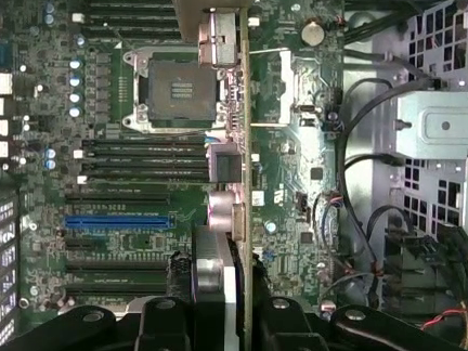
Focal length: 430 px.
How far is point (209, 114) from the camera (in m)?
0.372
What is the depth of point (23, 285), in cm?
37.8
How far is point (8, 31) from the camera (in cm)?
36.4
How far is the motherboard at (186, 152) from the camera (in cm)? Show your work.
Real span ≈ 28.8 cm
Edge pixels: (2, 158), (332, 149)
Span in pixels = √((332 − 2)² + (158 − 149)²) = 330 px
Depth = focal length × real span / span in pixels = 430 × 28.8 / 330 = 37.5 cm
